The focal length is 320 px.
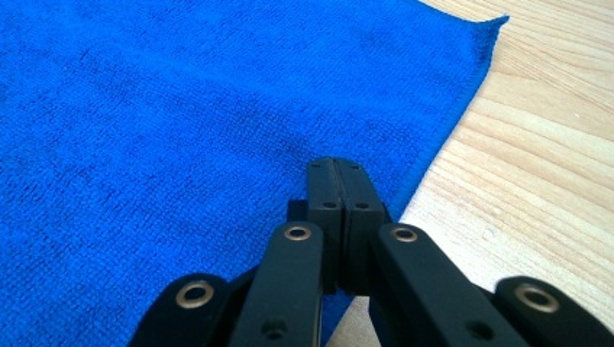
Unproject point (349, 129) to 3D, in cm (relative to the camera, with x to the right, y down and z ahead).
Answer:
(1.7, -1.8, 12.6)

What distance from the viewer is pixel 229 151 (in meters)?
0.12

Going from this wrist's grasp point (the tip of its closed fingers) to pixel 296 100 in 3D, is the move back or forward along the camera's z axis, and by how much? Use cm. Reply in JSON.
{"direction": "forward", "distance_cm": 2.0}

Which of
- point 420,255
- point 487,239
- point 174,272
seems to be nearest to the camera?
point 420,255

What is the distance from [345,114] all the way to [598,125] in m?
0.11

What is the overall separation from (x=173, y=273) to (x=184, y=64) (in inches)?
3.91

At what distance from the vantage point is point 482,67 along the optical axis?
14.6 cm

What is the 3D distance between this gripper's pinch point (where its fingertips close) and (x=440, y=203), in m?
0.04

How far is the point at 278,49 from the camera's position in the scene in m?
0.15

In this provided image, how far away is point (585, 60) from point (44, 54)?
260mm

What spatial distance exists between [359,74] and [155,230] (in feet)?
0.35

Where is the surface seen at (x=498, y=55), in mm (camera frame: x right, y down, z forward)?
(96, -59, 155)

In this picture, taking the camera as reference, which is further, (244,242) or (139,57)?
(139,57)

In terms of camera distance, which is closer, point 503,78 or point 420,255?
point 420,255

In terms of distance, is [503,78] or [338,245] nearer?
[338,245]

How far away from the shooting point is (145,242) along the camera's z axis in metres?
0.09

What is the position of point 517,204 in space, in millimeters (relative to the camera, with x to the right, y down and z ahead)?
(78, 12, 116)

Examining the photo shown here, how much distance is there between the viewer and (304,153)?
0.10 m

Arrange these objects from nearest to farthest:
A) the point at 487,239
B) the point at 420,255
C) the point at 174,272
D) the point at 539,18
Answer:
1. the point at 420,255
2. the point at 174,272
3. the point at 487,239
4. the point at 539,18

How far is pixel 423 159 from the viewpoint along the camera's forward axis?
0.12 metres

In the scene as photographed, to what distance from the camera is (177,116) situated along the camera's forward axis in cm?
12.8

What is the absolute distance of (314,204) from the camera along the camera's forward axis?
7.9 cm

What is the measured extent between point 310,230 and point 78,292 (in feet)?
0.21

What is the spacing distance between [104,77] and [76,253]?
8.5 cm

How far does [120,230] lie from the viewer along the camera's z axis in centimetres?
8.9

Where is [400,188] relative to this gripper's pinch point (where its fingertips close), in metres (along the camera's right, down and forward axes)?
(0.026, -0.001, 0.004)

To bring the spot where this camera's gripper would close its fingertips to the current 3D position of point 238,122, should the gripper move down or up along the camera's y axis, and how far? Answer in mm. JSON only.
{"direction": "up", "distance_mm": 27}
